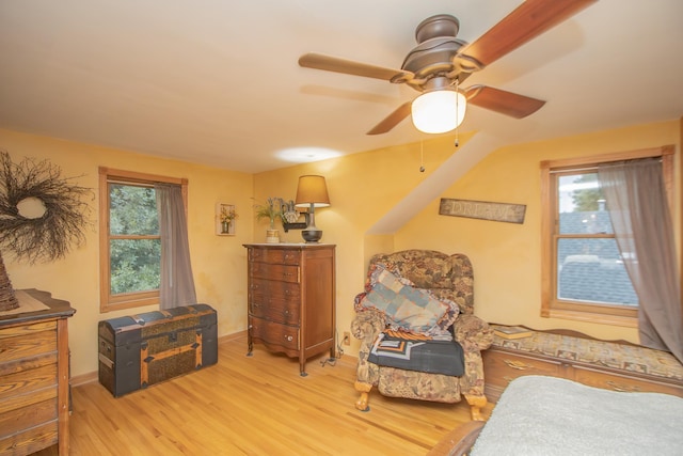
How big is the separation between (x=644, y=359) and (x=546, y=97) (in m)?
1.94

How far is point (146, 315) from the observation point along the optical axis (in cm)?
288

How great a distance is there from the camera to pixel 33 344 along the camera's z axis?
1626 mm

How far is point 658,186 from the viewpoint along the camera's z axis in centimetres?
234

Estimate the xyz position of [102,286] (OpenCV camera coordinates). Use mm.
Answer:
(-2332, 574, 2957)

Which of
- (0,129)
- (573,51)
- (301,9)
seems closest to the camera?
(301,9)

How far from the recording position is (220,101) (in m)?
1.95

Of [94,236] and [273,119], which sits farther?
[94,236]

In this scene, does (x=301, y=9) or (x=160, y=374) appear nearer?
(x=301, y=9)

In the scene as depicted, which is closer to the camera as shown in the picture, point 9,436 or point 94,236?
point 9,436

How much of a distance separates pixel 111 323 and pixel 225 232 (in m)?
1.58

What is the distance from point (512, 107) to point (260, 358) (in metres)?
3.30

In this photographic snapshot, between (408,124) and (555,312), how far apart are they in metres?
2.13

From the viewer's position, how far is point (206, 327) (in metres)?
3.16

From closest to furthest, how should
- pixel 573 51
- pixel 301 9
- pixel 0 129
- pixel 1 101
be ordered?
pixel 301 9, pixel 573 51, pixel 1 101, pixel 0 129

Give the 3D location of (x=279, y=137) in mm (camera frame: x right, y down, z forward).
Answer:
(-552, -801, 2672)

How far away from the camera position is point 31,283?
2572mm

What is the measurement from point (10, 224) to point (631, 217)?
500cm

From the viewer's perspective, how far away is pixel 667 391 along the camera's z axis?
6.34 feet

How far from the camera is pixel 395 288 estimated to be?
113 inches

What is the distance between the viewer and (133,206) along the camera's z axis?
3.26 meters

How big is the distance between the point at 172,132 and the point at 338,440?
2691 millimetres

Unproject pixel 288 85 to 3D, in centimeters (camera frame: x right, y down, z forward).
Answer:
(-30, -81, 174)
